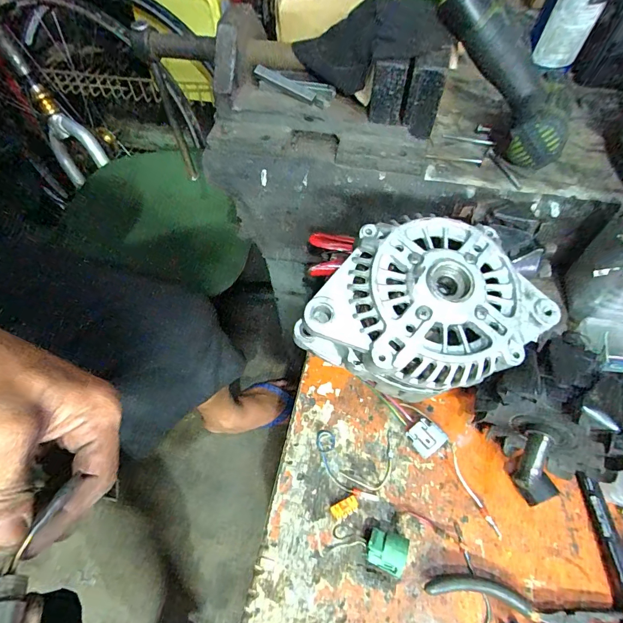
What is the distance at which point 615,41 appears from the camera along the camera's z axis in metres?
0.472

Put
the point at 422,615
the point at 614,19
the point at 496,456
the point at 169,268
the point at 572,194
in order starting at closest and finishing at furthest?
the point at 422,615 → the point at 496,456 → the point at 572,194 → the point at 614,19 → the point at 169,268

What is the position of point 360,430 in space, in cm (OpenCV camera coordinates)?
(4.4, 11.1, 33.8)

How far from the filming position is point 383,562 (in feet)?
0.876

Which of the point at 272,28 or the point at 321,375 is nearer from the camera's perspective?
the point at 321,375

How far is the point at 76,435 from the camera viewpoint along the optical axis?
204mm

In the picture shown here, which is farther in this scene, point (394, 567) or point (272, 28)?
point (272, 28)

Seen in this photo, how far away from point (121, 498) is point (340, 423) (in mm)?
657

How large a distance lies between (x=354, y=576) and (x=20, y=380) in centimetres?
26.6

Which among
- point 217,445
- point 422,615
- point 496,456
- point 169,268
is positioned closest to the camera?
point 422,615

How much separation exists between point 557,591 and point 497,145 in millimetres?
418

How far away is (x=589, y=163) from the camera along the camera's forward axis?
0.423 metres

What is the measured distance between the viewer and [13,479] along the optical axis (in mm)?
174

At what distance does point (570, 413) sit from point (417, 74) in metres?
0.324

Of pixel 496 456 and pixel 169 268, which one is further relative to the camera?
pixel 169 268

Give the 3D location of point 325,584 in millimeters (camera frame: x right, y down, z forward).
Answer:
(10, 209, 274)

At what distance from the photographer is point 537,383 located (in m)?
0.270

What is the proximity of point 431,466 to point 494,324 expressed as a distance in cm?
14.2

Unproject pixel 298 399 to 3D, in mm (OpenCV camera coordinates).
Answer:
(-13, 87, 356)

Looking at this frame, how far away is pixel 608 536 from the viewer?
284 mm

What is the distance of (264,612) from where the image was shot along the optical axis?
0.264 metres

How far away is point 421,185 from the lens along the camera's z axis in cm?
42.2

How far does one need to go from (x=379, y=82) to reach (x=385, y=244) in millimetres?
211
